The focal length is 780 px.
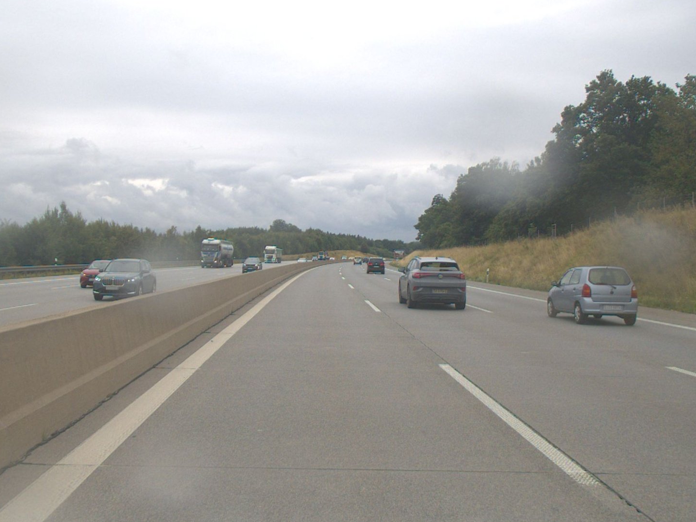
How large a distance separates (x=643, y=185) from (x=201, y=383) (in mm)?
68002

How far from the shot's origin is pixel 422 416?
7646mm

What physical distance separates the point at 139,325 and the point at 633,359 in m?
7.80

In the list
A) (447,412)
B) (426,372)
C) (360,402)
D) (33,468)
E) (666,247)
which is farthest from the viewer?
(666,247)

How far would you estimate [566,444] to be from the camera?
21.9ft

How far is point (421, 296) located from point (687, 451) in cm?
1651

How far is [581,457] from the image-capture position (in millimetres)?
6289

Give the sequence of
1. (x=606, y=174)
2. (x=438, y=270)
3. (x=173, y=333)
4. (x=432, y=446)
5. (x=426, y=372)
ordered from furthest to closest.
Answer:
1. (x=606, y=174)
2. (x=438, y=270)
3. (x=173, y=333)
4. (x=426, y=372)
5. (x=432, y=446)

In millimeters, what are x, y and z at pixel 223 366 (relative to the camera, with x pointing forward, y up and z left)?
(10922, -1416, 1757)

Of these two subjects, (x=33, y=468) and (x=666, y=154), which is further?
(x=666, y=154)

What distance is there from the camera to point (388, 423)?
289 inches

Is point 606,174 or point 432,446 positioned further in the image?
point 606,174

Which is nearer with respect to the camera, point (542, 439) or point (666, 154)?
point (542, 439)

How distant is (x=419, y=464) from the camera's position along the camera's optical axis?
19.1 feet

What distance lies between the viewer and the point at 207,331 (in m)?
15.7

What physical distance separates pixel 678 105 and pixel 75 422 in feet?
225

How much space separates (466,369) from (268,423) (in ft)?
15.1

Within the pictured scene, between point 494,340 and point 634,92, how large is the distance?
237 feet

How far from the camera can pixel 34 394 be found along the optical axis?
6265mm

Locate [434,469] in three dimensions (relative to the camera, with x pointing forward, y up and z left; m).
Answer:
(5.78, -1.46, -0.64)

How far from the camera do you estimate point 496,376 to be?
10590 millimetres

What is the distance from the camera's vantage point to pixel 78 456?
593 cm

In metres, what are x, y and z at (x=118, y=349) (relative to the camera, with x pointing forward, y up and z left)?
(9.04, -0.98, 2.68)
